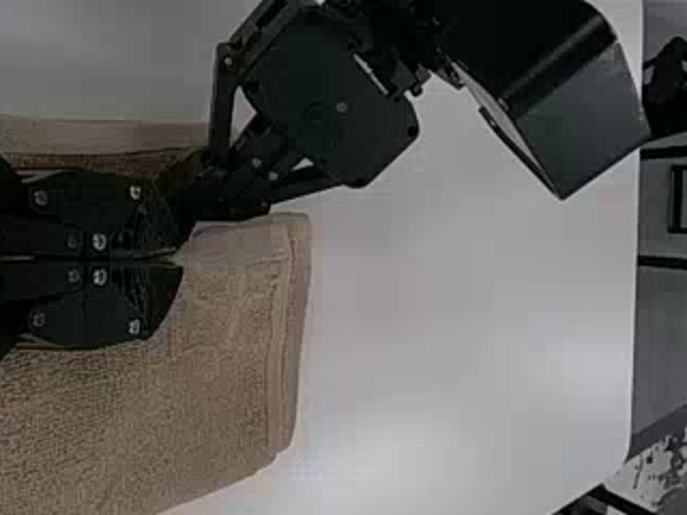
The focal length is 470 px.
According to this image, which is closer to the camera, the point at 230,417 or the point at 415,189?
the point at 230,417

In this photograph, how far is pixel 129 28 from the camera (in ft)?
0.869

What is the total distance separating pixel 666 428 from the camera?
2.626m

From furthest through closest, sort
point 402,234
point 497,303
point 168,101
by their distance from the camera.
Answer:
point 497,303
point 402,234
point 168,101

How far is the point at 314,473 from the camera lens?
13.86 inches

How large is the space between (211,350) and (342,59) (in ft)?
0.581

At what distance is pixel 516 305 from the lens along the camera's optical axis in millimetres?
466

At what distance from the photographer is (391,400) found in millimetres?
389

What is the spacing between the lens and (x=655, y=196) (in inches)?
92.13

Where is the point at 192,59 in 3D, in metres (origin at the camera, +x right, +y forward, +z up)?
(-0.093, 0.284, 0.122)

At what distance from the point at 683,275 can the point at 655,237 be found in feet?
1.504

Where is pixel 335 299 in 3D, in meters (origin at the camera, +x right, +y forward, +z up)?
(-0.006, 0.353, -0.032)

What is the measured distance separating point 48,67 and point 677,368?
3.240 meters

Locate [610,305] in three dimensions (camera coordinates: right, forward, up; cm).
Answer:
(31.9, 55.8, -5.8)

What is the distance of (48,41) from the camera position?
0.802 ft

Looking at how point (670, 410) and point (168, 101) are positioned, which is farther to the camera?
point (670, 410)

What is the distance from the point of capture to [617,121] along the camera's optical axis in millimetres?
130

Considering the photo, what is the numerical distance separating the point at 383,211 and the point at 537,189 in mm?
195

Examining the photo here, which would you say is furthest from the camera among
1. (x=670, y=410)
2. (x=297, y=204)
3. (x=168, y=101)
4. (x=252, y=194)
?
(x=670, y=410)

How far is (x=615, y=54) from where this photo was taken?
0.119 m

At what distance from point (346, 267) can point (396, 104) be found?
0.554ft

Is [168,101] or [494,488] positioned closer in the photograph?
[168,101]

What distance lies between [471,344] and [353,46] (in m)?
0.318
